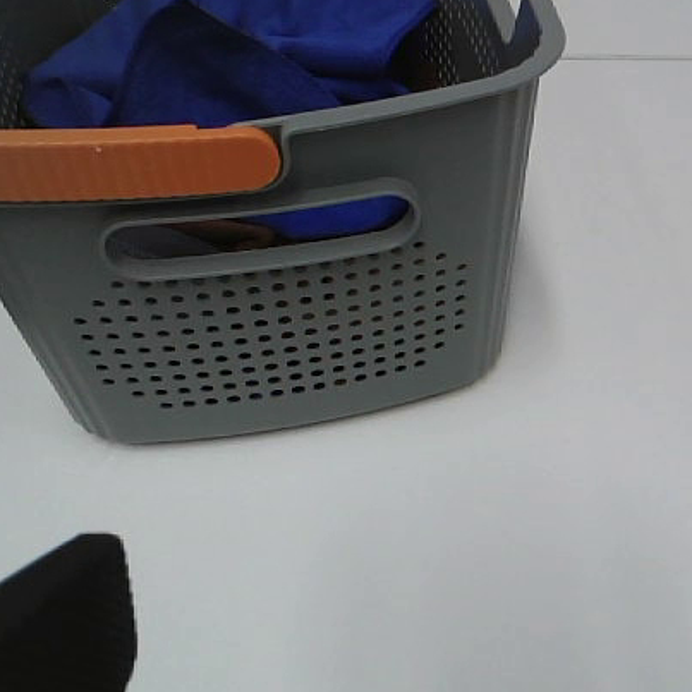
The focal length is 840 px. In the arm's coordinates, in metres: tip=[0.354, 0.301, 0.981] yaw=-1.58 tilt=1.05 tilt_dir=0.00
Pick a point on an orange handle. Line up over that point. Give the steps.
Orange handle: pixel (98, 162)
Where the gripper would land: below the image
Offset right in the image ≈ -0.125 m
Offset up in the image ≈ 0.187 m
Image right, in the arm's axes = (cos(yaw), sin(yaw)) = (cos(-1.58), sin(-1.58)) = (-0.009, -1.000)
Image up, in the arm's axes = (-sin(yaw), cos(yaw)) = (1.000, -0.009)
Move = offset right * image right + offset up * image up = -0.125 * (-0.009, -1.000) + 0.187 * (1.000, -0.009) = (0.188, 0.123) m
Target = tip + move = (0.354, 0.301) + (0.188, 0.123) = (0.542, 0.424) m
Distance to move = sqrt(0.188^2 + 0.123^2) = 0.225 m
Lined up to begin with (within 0.02 m)? 0.225 >= 0.02, so no
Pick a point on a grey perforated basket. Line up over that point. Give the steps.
Grey perforated basket: pixel (287, 323)
Where the gripper would land: below the image
Offset right in the image ≈ -0.079 m
Offset up in the image ≈ 0.202 m
Image right, in the arm's axes = (cos(yaw), sin(yaw)) = (cos(-1.58), sin(-1.58)) = (-0.009, -1.000)
Image up, in the arm's axes = (-sin(yaw), cos(yaw)) = (1.000, -0.009)
Move = offset right * image right + offset up * image up = -0.079 * (-0.009, -1.000) + 0.202 * (1.000, -0.009) = (0.203, 0.077) m
Target = tip + move = (0.354, 0.301) + (0.203, 0.077) = (0.557, 0.378) m
Distance to move = sqrt(0.203^2 + 0.077^2) = 0.217 m
Lined up to begin with (within 0.02 m)? 0.217 >= 0.02, so no
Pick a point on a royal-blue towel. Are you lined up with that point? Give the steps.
Royal-blue towel: pixel (253, 54)
Where the gripper would land: below the image
Offset right in the image ≈ -0.110 m
Offset up in the image ≈ 0.356 m
Image right, in the arm's axes = (cos(yaw), sin(yaw)) = (cos(-1.58), sin(-1.58)) = (-0.009, -1.000)
Image up, in the arm's axes = (-sin(yaw), cos(yaw)) = (1.000, -0.009)
Move = offset right * image right + offset up * image up = -0.110 * (-0.009, -1.000) + 0.356 * (1.000, -0.009) = (0.357, 0.107) m
Target = tip + move = (0.354, 0.301) + (0.357, 0.107) = (0.711, 0.408) m
Distance to move = sqrt(0.357^2 + 0.107^2) = 0.373 m
Lined up (within 0.02 m)? 0.373 >= 0.02, so no
